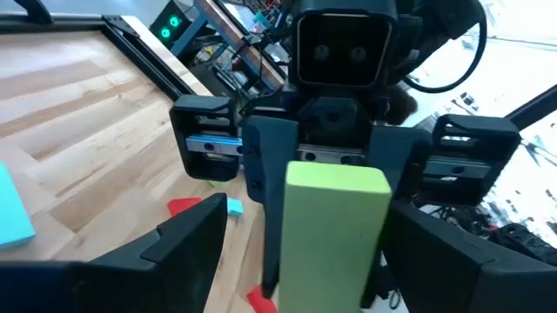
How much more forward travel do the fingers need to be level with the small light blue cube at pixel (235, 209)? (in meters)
0.379 meters.
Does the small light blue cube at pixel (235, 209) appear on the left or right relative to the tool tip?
Left.
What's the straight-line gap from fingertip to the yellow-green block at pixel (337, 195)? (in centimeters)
2.4 centimeters.
